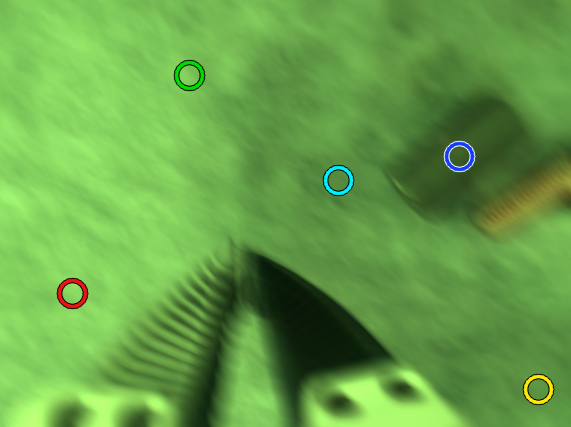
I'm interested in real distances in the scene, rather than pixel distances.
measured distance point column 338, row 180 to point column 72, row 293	9.7 centimetres.
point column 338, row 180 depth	12.3 centimetres.
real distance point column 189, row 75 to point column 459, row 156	7.8 centimetres.
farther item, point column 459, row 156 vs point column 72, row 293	Point column 72, row 293.
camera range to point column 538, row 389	14.2 centimetres.
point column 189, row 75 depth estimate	11.7 centimetres.
